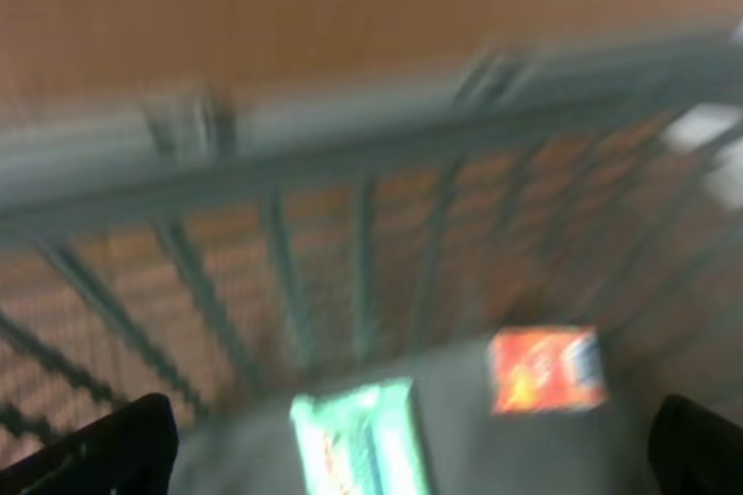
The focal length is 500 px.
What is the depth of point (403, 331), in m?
0.319
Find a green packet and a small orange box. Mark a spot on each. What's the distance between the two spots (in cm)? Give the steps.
Green packet: at (354, 425), depth ≈ 33.1 cm
Small orange box: at (546, 362), depth ≈ 36.7 cm
Difference across the image ≈ 14.1 cm
Depth difference = 36.7 - 33.1 = 3.6 cm
Straight-line distance = √(difference across the image² + depth difference²) = √(14.1² + 3.6²) = 14.6 cm
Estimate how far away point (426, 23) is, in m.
0.322
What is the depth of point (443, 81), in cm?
17.2
